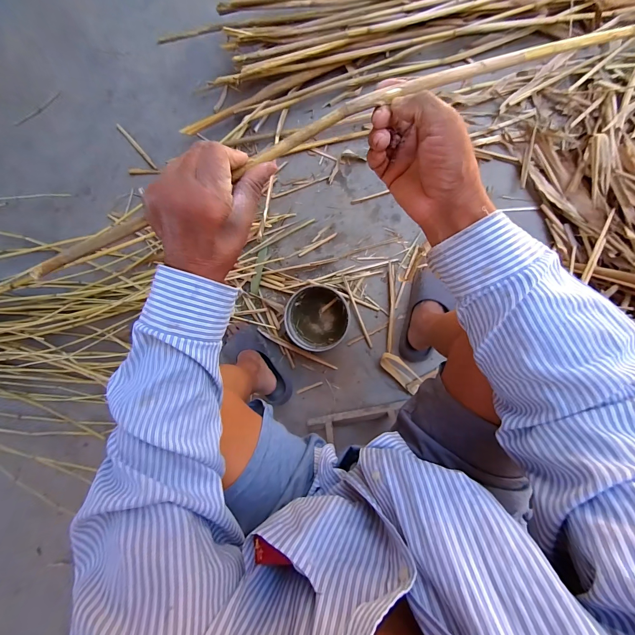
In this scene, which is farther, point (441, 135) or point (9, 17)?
point (9, 17)

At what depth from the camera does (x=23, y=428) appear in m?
1.001

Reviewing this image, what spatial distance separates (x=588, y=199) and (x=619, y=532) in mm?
782

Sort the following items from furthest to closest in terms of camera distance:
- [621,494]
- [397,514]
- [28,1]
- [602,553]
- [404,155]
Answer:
1. [28,1]
2. [404,155]
3. [397,514]
4. [621,494]
5. [602,553]

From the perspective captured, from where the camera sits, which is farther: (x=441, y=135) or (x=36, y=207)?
(x=36, y=207)

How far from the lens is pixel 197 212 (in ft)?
0.773

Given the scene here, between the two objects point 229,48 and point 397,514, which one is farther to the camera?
point 229,48

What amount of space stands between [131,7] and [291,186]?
643mm

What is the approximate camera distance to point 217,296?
0.944ft

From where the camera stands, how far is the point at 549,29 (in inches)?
28.88

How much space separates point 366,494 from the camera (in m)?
0.319

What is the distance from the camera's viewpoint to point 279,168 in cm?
80.9

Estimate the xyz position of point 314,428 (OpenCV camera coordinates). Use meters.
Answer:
(-0.007, 0.297, 0.829)

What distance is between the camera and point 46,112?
89.1 centimetres

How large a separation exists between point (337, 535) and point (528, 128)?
37.03 inches

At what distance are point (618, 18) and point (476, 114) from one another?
0.344 metres

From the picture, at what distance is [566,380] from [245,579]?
31.5 cm

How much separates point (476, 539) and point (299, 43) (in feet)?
3.118

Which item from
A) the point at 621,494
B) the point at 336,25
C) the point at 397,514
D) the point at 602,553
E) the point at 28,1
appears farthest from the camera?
the point at 28,1

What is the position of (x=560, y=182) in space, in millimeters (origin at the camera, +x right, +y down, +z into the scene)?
(571, -318, 728)

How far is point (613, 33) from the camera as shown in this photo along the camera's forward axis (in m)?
0.312

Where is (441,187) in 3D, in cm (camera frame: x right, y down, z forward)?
(10.6, -11.1, 26.4)

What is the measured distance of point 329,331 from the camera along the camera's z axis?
82.6cm
